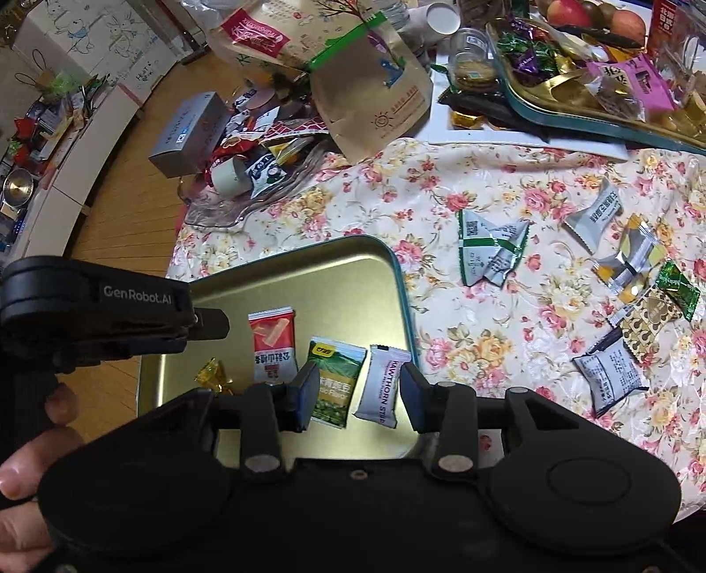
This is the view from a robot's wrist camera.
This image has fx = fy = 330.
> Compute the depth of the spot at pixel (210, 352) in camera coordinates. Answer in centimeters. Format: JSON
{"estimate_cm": 32.7}
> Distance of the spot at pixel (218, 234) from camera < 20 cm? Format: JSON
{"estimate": false}
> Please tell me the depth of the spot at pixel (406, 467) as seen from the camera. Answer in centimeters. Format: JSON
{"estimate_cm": 5.8}
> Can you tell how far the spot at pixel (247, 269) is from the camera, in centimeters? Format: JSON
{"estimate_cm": 32.6}
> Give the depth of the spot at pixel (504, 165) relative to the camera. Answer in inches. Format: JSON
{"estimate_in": 11.3}
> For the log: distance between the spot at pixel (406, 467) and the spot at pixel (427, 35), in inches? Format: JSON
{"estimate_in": 18.1}
